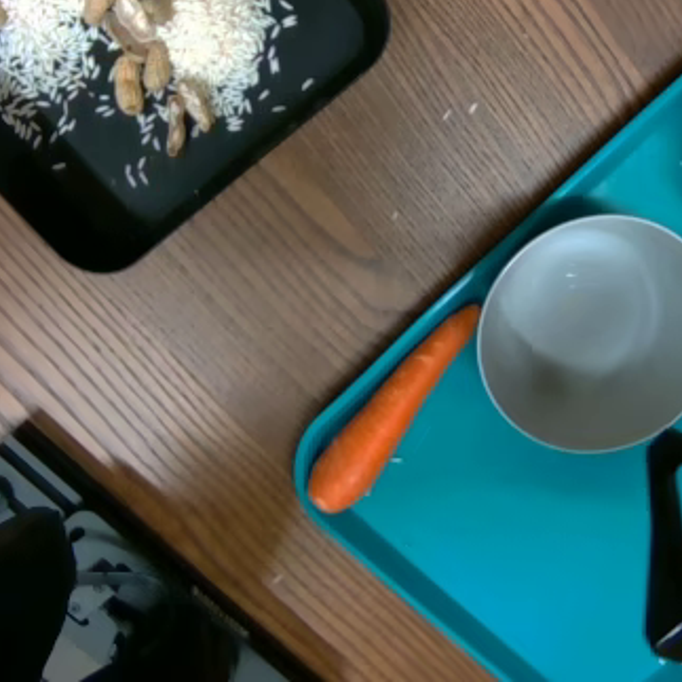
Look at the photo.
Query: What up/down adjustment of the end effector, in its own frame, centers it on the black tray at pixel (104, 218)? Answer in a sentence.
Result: It's 4.0 cm down in the gripper's frame.
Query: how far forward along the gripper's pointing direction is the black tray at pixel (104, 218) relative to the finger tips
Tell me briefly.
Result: 25.6 cm in the pointing direction.
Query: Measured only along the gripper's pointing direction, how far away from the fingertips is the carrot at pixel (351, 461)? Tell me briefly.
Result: 21.6 cm forward.
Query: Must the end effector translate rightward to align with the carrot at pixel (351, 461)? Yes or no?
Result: no
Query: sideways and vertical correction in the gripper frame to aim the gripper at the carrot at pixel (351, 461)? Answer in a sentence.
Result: The gripper should go 2.5 cm left and 16.0 cm down.
